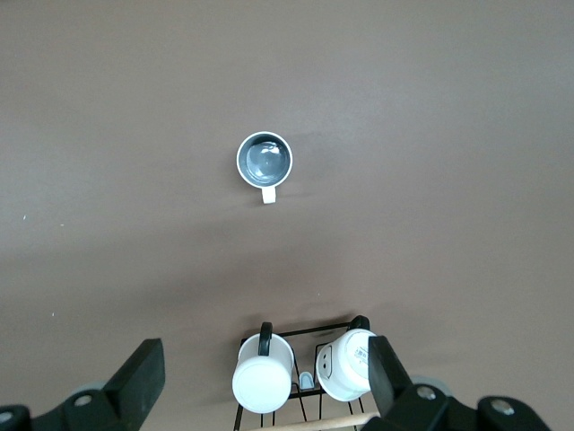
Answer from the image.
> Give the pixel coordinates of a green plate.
Not in view.
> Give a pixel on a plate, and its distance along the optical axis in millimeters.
Not visible.
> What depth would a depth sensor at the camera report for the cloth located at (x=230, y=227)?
No cloth visible.
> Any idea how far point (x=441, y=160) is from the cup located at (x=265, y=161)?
305 millimetres.
